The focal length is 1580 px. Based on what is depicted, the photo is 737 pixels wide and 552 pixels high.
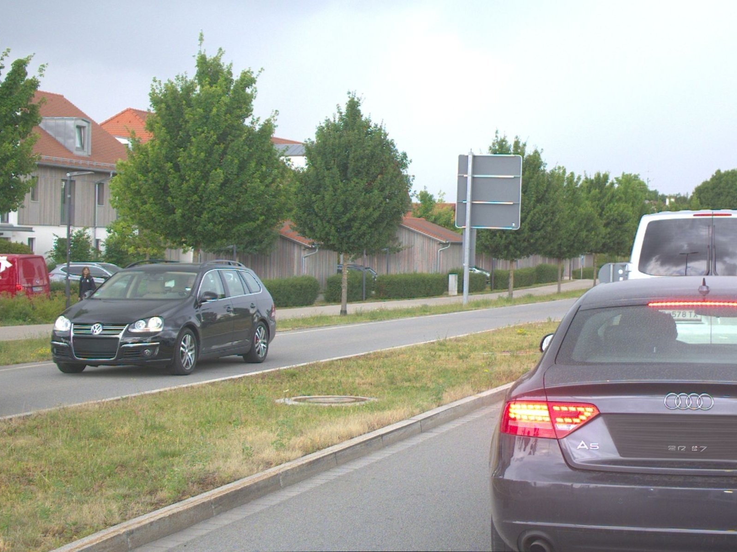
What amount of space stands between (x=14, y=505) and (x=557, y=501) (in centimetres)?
409

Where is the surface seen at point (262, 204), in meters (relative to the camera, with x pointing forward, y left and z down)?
(38.22, 2.57, -1.71)

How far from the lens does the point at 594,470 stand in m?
6.15

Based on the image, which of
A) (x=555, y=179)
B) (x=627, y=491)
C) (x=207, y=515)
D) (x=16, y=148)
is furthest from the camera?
(x=555, y=179)

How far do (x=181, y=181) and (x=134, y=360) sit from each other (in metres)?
19.1

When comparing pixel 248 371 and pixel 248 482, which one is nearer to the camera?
pixel 248 482

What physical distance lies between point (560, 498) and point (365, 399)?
994 cm

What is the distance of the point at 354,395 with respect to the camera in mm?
16742

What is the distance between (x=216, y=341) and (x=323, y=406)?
18.3 ft

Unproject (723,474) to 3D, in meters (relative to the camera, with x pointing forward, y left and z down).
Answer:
(5.98, -1.35, 0.75)

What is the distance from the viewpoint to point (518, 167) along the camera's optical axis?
60408mm

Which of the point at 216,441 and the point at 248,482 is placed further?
the point at 216,441

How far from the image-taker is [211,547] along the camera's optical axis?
8.30 m

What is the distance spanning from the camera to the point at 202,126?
38240mm

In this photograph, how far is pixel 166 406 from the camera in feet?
49.0

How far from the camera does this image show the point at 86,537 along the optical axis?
8113 millimetres

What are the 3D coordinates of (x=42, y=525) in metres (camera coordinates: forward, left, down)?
(8.35, 1.72, 1.31)

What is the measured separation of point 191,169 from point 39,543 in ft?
103

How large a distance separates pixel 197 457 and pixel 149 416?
2783mm

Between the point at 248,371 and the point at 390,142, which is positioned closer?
the point at 248,371

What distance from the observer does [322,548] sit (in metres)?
8.39

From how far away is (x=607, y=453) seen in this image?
20.2 ft

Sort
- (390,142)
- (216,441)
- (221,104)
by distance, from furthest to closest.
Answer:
(390,142) > (221,104) > (216,441)
